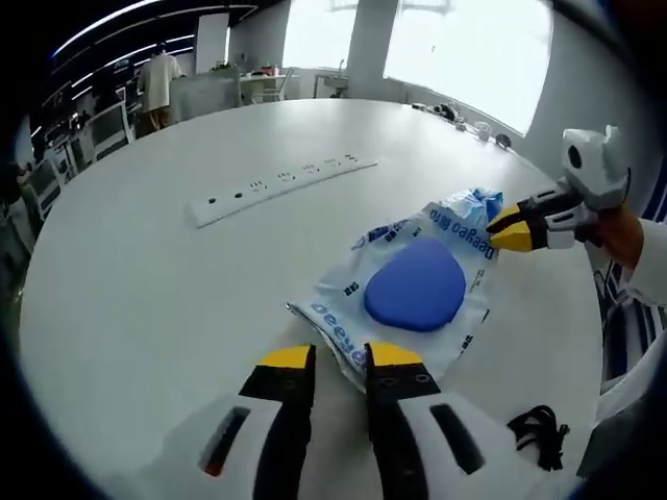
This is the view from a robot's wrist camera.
**Question:** Checking: how far is point (376, 144) from point (443, 266), in inches? Tell me briefly.
**Answer:** A string stretched from point (376, 144) to point (443, 266) would measure 13.3 inches.

**Question:** Judging by depth only, is point (443, 266) nearer to the viewer than point (376, 144)?
**Answer:** yes

**Question:** Would point (295, 300) be more than 12 inches from the camera in this shot?
**Answer:** no

**Question:** how far away is point (424, 364) from point (346, 429)
Answer in inches. Tell me briefly.
**Answer:** Point (424, 364) lies at a distance from point (346, 429) of about 2.7 inches.

**Question:** What's the depth of point (424, 364) in this frame, in inches? Tell me briefly.
**Answer:** The estimated depth of point (424, 364) from the camera is 5.1 inches.

**Question:** So how far away from us is point (435, 231) in this picture, in inches? Tell me briefly.
**Answer:** Relative to the camera, point (435, 231) sits at a depth of 8.9 inches.

**Question:** Find the real distance, not the image one, between point (295, 300) and point (337, 350). Answer in inches. Tell me briefly.
**Answer:** The distance of point (295, 300) from point (337, 350) is about 2.2 inches.

**Question:** Depth estimate for point (346, 429), please. Answer in inches. Tell me briefly.
**Answer:** The distance between the lens and point (346, 429) is 3.9 inches.

